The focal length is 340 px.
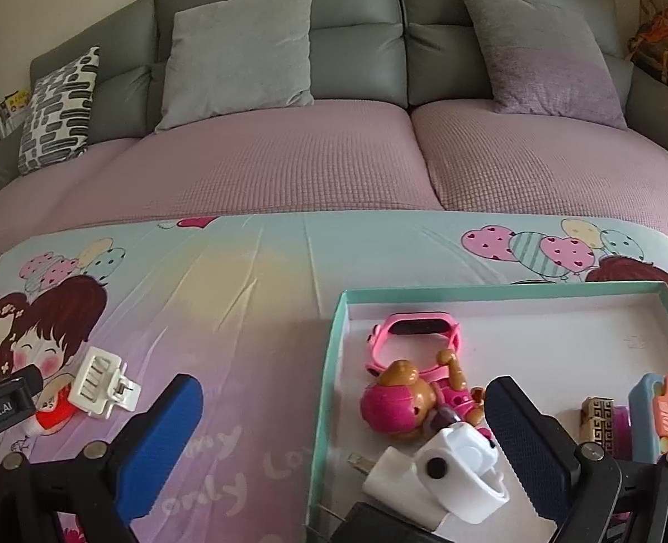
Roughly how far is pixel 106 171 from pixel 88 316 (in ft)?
1.591

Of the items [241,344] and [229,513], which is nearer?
[229,513]

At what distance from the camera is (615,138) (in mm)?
530

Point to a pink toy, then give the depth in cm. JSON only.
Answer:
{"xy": [403, 399], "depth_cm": 16.5}

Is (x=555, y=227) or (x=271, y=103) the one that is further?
(x=271, y=103)

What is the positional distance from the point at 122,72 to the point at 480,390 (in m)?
1.268

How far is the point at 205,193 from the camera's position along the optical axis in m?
0.460

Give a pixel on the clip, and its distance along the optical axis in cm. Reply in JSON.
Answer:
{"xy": [102, 383], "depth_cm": 20.7}

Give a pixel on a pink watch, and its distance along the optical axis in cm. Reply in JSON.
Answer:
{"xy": [416, 330], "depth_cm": 23.0}

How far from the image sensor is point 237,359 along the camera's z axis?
24.1 cm

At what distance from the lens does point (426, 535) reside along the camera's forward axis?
4.61 inches

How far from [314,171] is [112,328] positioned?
0.330 metres

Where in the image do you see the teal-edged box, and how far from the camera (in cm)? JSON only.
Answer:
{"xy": [334, 358], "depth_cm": 20.7}

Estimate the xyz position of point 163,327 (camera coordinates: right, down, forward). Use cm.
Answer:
(-14.6, 4.8, 26.7)

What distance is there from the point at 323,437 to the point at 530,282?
21.1 cm

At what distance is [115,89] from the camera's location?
33.03 inches

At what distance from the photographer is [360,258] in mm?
309

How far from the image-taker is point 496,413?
0.093 meters

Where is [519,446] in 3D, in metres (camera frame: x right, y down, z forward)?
(0.052, 0.049, 0.077)

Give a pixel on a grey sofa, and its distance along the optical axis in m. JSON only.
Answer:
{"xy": [390, 22], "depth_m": 0.765}

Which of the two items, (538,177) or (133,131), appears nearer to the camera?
(538,177)

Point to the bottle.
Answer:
(52, 413)

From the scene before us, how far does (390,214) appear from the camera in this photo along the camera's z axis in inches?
14.32
